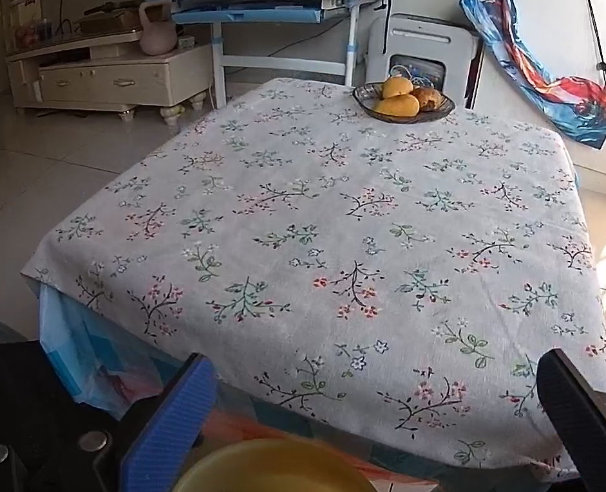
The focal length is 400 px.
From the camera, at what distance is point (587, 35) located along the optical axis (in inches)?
33.77

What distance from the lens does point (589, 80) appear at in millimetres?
932

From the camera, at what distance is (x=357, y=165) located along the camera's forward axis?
1.390ft

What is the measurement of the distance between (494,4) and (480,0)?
0.044 m

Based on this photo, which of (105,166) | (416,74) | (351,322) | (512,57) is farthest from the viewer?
(105,166)

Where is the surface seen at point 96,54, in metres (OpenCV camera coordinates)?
(-1.059, -0.911, 1.594)

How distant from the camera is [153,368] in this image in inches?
14.48

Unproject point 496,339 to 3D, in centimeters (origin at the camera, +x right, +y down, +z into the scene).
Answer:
(12.4, 6.2, 23.1)

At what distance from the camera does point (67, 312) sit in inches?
14.00

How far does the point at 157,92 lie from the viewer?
1511 millimetres

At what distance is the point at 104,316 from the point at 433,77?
1.254m

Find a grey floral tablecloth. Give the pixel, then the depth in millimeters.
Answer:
(338, 227), 336 millimeters

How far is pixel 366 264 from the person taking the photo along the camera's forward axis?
297 mm

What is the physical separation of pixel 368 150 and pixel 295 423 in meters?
0.308

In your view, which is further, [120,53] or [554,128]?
[120,53]

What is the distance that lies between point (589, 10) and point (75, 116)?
2.369 meters

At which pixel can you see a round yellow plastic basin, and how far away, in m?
[222, 478], 0.363 m

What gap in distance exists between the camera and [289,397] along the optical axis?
0.248 meters

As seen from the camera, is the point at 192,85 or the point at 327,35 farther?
the point at 192,85
